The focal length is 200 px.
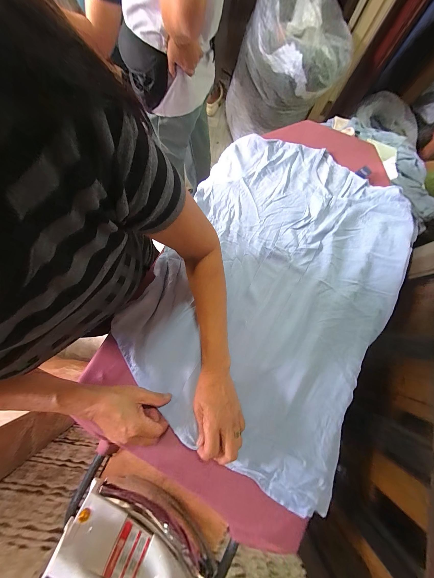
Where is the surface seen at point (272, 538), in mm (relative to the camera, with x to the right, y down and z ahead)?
(89, 399, 312)

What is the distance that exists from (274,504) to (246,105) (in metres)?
1.768

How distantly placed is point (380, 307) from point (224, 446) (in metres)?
0.389

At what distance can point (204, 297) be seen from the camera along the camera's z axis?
0.342 m

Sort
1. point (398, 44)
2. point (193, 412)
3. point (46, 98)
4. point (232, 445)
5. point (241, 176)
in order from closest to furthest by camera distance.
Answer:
1. point (46, 98)
2. point (232, 445)
3. point (193, 412)
4. point (241, 176)
5. point (398, 44)

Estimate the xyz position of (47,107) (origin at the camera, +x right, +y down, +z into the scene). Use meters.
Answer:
(-0.090, -0.096, 0.104)

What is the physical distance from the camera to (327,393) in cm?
35.7

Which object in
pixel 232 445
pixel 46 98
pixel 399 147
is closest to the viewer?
pixel 46 98

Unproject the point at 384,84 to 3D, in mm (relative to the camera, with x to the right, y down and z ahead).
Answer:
(1152, -1413, 1347)

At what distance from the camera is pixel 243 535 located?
0.319m

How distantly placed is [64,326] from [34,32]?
0.222m

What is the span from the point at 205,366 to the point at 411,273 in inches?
17.26

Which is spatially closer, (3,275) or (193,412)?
(3,275)

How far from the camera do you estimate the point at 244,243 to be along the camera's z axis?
0.433 meters

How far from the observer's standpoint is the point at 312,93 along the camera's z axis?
3.375 ft

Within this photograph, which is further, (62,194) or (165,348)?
(165,348)

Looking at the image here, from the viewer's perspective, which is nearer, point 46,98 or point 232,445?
point 46,98

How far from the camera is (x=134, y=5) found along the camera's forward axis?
1.517 feet

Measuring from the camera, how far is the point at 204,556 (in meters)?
0.328

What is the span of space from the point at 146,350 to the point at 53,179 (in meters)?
0.327

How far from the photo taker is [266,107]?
3.837ft

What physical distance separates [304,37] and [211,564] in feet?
5.764

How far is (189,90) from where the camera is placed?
583 millimetres
